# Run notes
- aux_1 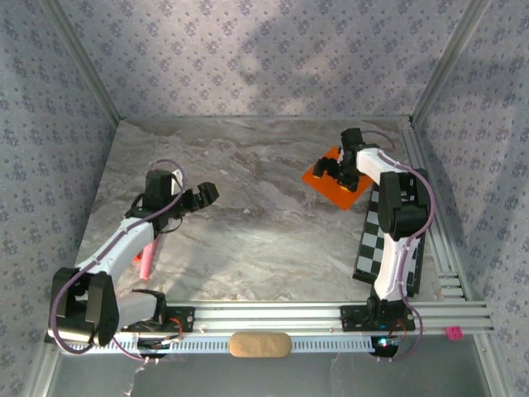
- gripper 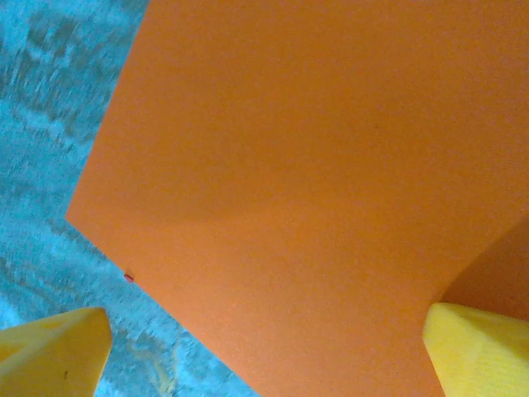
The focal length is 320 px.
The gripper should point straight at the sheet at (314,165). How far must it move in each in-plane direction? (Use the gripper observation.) 1.3 centimeters to the right and 4.0 centimeters up
